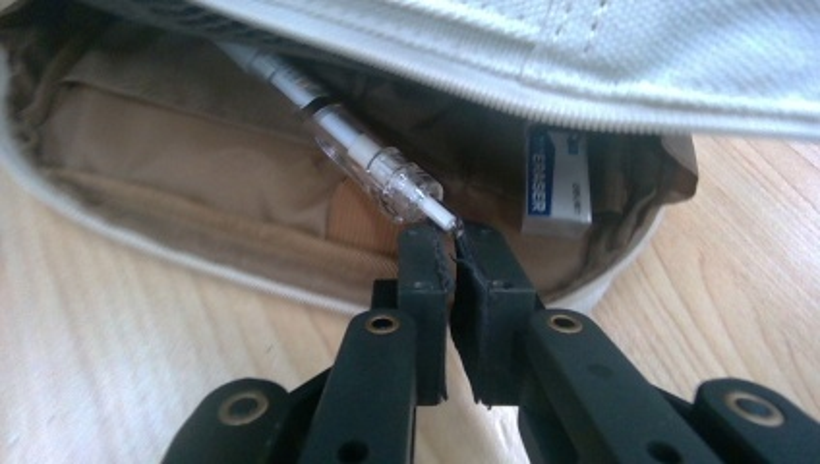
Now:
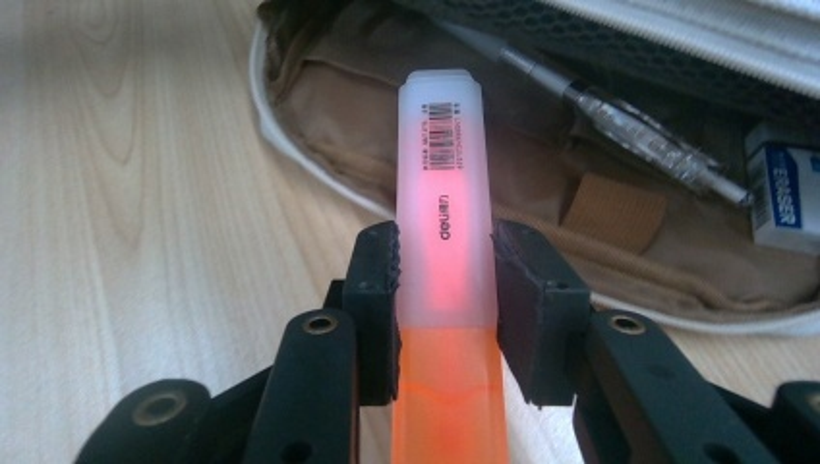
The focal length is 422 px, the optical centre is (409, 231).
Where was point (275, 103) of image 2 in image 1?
[22, 133]
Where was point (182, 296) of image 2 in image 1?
out of view
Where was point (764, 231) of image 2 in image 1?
[526, 219]
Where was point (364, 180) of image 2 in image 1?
[121, 209]
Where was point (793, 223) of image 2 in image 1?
[543, 210]
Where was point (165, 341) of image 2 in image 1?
out of view
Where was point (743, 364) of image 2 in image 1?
hidden
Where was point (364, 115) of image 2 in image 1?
[132, 136]
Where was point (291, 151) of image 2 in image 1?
[32, 186]
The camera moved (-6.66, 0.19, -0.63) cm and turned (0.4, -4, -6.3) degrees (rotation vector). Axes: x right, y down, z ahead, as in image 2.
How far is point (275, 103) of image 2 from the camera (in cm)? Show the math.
In image 1: (22, 133)
Lens distortion: small
With the camera's turn undone = (22, 133) rotated by (-0.4, 4, 6.3) degrees = (85, 104)
Shift in x = 85 − 275 = -190 px
Pixels from centre = 85 − 409 = -324 px
Depth = (focal length × move right − pixels from centre × move ahead) / shift = (422 × (-6.66) − (-324) × (-0.63)) / (-190) = (-2810.52 − 204.12) / (-190) = -3014.64 / (-190) = 15.9 cm
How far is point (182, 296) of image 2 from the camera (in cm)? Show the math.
In image 1: out of view, so can't triangulate
Depth ≈ 14.2 cm
